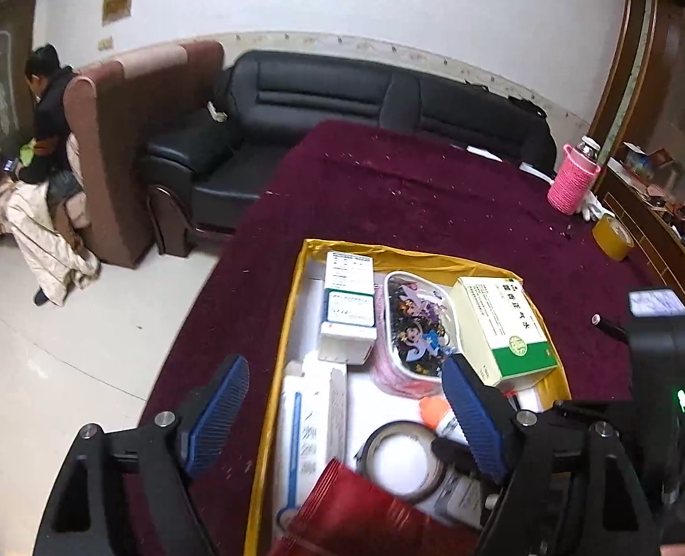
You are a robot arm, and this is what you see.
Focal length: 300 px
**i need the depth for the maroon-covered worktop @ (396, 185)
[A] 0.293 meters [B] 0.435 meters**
[B]

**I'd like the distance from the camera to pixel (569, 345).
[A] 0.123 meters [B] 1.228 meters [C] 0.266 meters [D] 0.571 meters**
[C]

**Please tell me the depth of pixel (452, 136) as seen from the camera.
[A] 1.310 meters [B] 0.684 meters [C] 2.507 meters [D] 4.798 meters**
[A]

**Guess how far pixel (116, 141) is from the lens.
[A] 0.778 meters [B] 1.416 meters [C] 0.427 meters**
[A]

